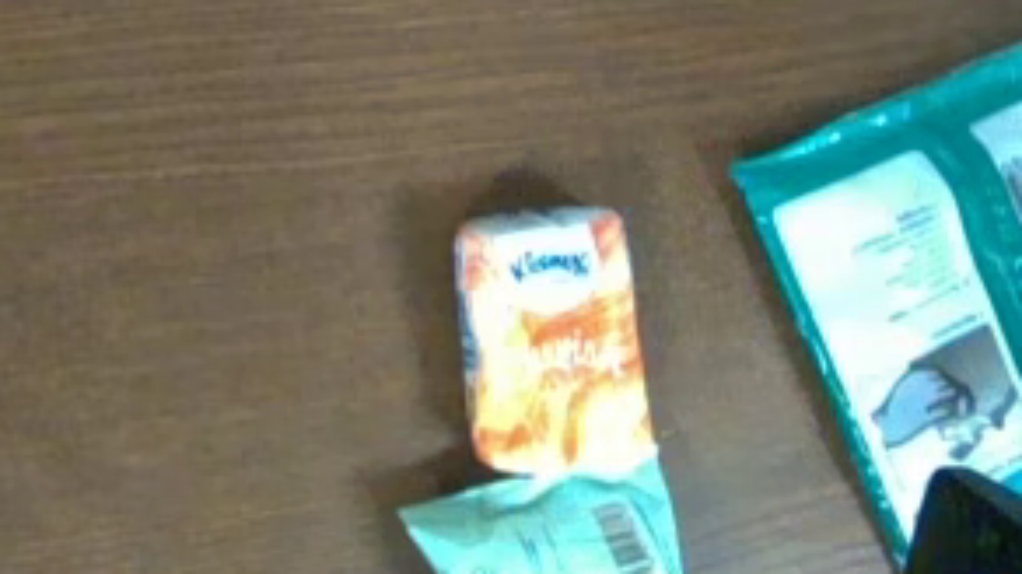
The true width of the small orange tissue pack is 5 centimetres.
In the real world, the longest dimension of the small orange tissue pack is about 8 centimetres.
